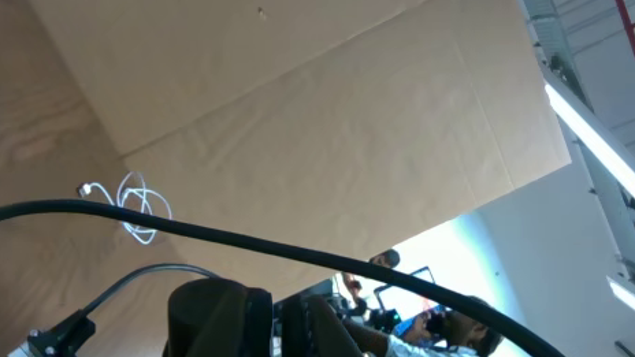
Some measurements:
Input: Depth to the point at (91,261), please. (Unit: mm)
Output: 605mm
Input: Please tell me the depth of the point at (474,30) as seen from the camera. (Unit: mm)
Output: 801mm
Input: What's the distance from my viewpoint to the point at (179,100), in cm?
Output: 80.0cm
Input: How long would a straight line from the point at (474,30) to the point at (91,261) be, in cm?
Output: 73.4cm
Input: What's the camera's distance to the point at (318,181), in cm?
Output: 86.6cm
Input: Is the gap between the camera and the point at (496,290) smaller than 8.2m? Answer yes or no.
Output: yes
